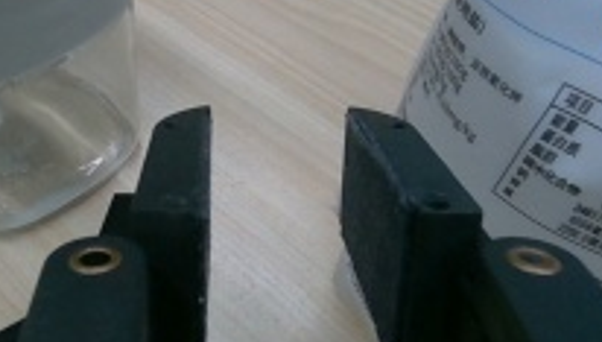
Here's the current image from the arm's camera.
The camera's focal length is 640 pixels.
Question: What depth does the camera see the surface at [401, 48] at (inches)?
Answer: Roughly 11.3 inches.

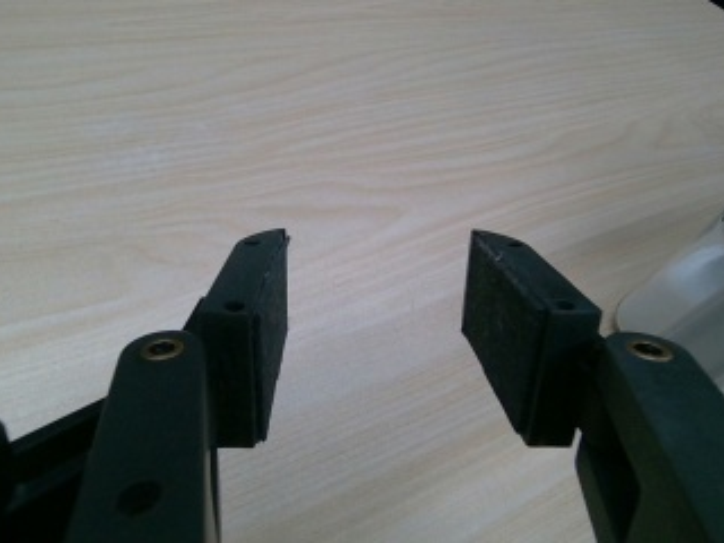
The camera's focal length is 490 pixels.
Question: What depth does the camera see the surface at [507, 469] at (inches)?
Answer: Roughly 6.9 inches.

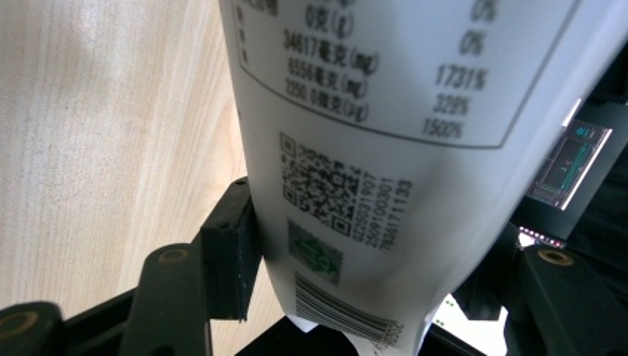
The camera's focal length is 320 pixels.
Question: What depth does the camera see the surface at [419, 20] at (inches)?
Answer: Roughly 1.5 inches.

